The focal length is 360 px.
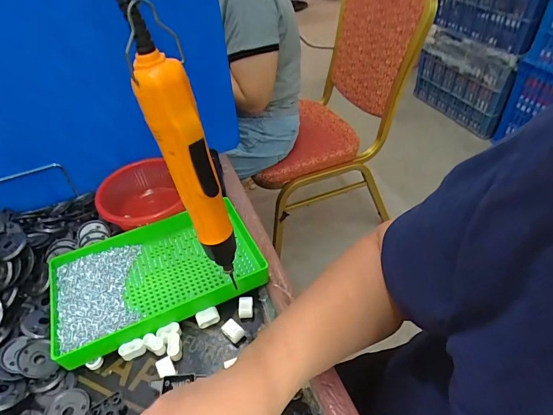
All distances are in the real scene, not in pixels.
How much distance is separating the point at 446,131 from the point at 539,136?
5.557 ft

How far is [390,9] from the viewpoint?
1079mm

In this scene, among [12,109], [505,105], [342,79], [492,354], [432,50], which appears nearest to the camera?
[492,354]

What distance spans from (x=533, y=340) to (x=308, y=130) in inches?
40.91

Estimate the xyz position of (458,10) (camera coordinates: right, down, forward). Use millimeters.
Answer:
(894, -968, 1775)

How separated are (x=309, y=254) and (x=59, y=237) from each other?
0.974 meters

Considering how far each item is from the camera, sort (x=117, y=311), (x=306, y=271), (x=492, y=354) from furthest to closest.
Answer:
(x=306, y=271)
(x=117, y=311)
(x=492, y=354)

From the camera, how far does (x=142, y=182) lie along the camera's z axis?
0.583 metres

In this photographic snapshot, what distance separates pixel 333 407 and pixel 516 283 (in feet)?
0.732

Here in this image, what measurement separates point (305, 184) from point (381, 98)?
0.357 m

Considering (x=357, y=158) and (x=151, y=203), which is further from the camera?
(x=357, y=158)

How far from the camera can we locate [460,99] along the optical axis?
6.005 ft

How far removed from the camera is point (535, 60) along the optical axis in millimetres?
1483

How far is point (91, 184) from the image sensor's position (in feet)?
2.091

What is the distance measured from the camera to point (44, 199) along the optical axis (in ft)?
1.889

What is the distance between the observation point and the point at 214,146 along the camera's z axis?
1057 mm

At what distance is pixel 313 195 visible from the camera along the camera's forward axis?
1153mm

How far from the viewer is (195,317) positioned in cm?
42.6

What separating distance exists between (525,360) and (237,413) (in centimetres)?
18.0

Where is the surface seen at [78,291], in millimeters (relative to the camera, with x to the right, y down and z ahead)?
(-242, 102, 441)

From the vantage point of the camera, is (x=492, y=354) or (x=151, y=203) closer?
(x=492, y=354)

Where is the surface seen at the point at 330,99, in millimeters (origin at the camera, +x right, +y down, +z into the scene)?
(197, -391, 1310)

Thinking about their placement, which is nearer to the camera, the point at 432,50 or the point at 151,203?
the point at 151,203
